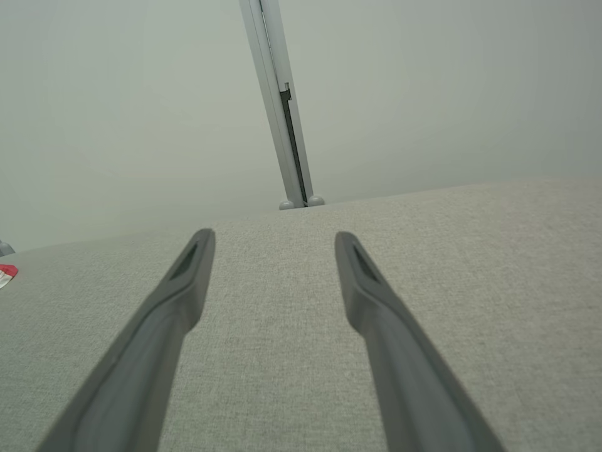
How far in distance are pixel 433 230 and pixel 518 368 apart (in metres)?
0.157

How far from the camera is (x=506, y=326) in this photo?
0.214 m

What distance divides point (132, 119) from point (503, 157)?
80.5 cm

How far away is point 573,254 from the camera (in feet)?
0.854

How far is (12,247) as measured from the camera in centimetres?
92.6

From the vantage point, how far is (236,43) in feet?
1.898

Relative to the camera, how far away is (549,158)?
2.073 ft

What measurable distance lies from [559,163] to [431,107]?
0.942 ft

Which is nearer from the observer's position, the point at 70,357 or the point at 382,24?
the point at 70,357

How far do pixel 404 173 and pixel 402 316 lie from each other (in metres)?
0.656

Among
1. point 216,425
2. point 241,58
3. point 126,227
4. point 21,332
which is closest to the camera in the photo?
point 216,425

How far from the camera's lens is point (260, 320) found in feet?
0.825

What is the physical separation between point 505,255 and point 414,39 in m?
0.457

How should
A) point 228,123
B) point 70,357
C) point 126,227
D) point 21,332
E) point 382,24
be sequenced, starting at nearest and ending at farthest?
point 70,357 < point 21,332 < point 382,24 < point 228,123 < point 126,227

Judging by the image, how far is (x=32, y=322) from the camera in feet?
0.999

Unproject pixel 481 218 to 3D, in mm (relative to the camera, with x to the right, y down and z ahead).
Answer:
(186, -8, 327)

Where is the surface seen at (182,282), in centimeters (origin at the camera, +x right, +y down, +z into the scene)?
(-3.1, 1.5, 8.0)

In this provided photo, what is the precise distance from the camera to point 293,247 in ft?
1.113

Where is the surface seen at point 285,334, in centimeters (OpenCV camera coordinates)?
(-1.2, 8.3, 23.5)

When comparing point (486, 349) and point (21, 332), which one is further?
point (21, 332)

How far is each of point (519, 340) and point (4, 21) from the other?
1.014 meters

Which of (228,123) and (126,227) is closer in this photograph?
(228,123)

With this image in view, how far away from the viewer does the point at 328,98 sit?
618mm
